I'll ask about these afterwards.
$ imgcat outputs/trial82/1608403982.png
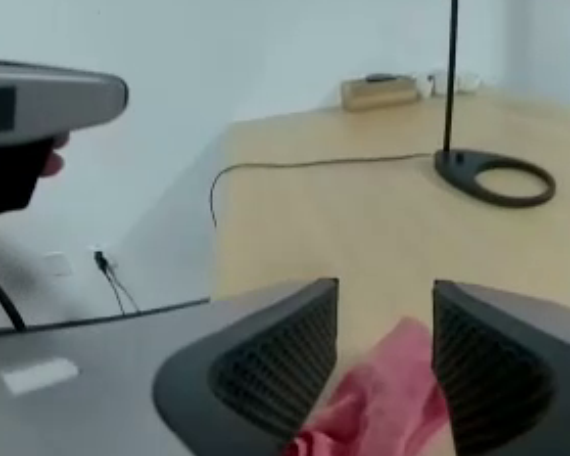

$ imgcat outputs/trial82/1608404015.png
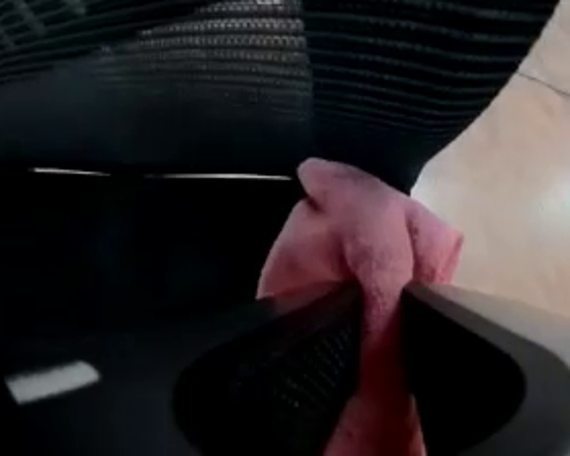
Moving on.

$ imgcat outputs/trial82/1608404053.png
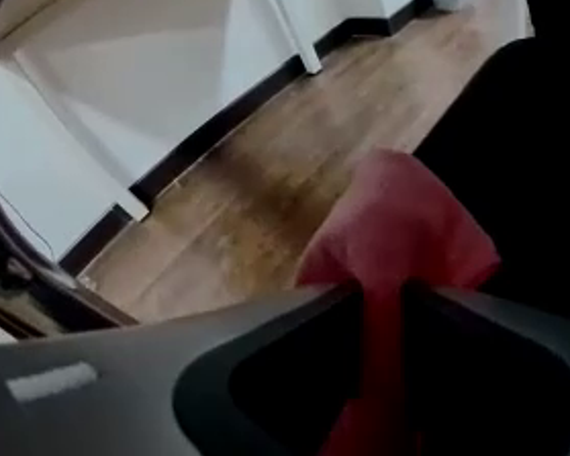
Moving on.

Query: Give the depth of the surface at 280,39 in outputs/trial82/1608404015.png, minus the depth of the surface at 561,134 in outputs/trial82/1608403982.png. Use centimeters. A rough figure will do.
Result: -39 centimetres
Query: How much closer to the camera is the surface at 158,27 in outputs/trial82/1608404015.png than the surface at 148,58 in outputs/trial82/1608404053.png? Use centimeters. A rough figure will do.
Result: 90 centimetres
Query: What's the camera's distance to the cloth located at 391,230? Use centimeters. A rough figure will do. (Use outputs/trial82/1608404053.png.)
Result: 11 centimetres
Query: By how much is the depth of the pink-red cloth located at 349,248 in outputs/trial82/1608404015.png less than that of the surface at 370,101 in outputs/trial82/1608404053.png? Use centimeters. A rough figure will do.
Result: 84 centimetres
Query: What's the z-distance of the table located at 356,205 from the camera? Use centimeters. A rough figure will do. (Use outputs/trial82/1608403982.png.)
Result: 43 centimetres
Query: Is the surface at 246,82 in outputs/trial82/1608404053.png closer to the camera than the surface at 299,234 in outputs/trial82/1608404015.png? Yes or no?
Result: No
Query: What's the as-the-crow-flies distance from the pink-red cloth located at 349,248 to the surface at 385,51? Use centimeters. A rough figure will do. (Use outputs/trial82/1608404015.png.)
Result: 7 centimetres
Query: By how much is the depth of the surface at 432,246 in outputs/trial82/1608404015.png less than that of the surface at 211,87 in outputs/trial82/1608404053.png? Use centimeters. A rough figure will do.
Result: 102 centimetres
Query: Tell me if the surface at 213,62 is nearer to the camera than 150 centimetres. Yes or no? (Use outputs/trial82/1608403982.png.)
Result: Yes
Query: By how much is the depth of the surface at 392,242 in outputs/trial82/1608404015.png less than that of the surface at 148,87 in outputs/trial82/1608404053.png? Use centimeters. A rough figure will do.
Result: 91 centimetres
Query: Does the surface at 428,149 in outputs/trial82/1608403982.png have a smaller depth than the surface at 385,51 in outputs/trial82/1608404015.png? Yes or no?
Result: No
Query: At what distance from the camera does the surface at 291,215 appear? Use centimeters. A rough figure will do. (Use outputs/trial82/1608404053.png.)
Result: 85 centimetres
